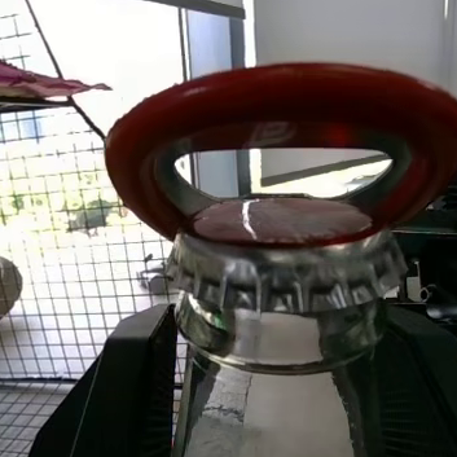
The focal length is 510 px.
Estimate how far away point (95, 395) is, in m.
0.07
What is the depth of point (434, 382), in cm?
6.9
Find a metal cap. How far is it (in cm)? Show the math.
Pixel: (321, 277)
Opposite edges: (167, 273), (404, 272)
Apparent span = √((404 − 167)² + (273 − 272)²) = 237 px
Real span ≈ 3.5 cm
Distance = focal length × real span ÷ apparent span = 510 × 3.5 ÷ 237 = 7.5 cm
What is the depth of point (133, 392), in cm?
7.2
